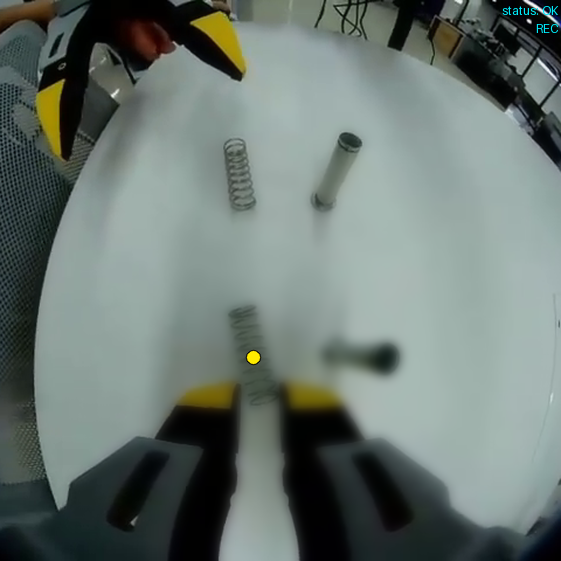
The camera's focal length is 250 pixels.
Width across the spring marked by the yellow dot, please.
It's about 16 millimetres across.
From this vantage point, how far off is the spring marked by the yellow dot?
124 millimetres or so.
